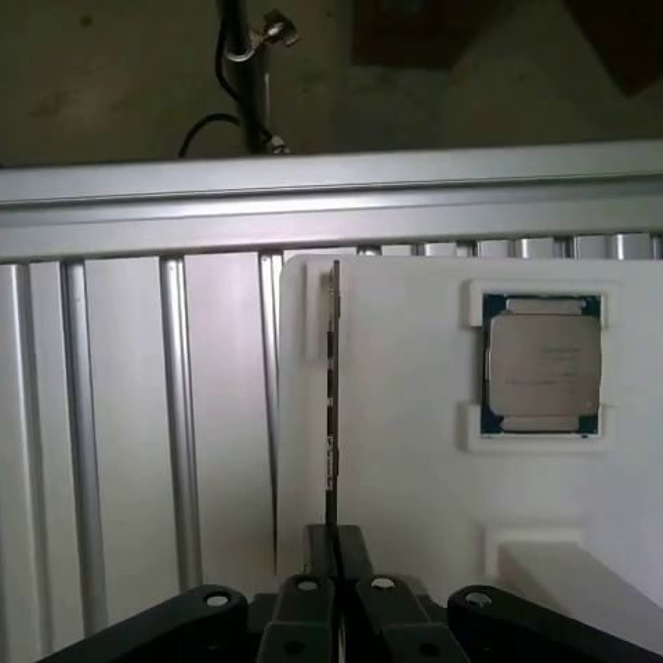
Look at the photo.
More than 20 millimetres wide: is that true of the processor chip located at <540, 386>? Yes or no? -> Yes
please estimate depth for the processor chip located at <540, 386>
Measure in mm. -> 200 millimetres
